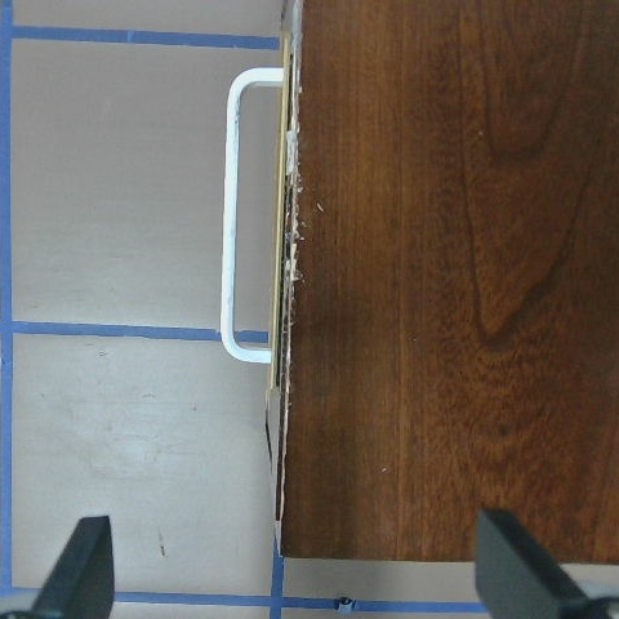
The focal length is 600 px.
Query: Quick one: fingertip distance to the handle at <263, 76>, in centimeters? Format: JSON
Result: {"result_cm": 25.6}
